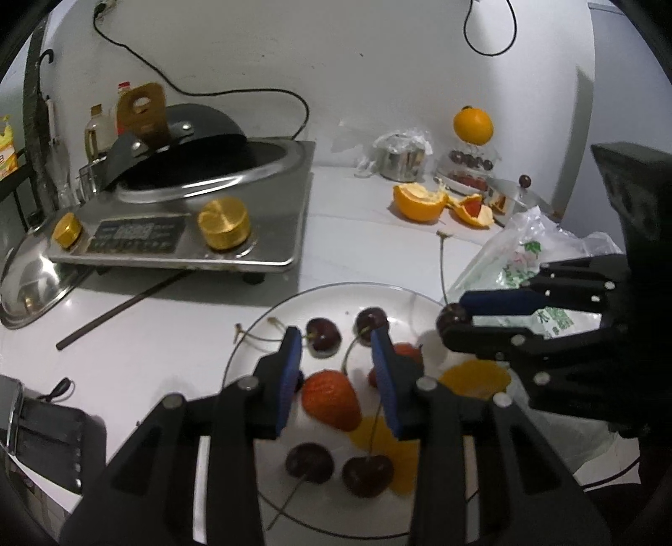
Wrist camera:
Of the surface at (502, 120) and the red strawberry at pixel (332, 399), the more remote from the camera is the surface at (502, 120).
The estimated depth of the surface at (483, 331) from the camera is 11.9 centimetres.
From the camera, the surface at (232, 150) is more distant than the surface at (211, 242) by 16.3 centimetres.
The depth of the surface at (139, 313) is 20.2 centimetres.
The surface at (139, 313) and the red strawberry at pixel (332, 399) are 21.0 centimetres apart.
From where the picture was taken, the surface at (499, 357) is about 11.0 centimetres away.
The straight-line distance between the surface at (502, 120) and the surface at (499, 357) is 76.9 centimetres.
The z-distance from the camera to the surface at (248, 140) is 43.0 centimetres.
